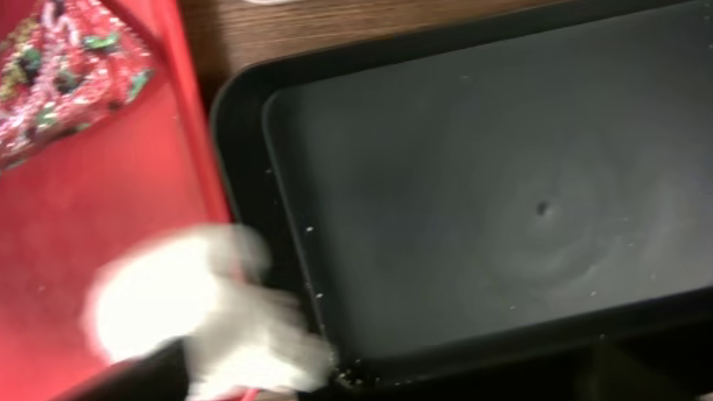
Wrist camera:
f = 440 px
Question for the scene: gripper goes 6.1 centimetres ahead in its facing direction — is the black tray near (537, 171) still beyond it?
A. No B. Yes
B. Yes
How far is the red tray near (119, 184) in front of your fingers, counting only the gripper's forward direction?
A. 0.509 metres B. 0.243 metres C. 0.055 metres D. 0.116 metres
D. 0.116 metres
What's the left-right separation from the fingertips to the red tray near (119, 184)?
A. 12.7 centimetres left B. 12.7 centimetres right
A. 12.7 centimetres left
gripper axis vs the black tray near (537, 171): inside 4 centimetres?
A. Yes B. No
B. No
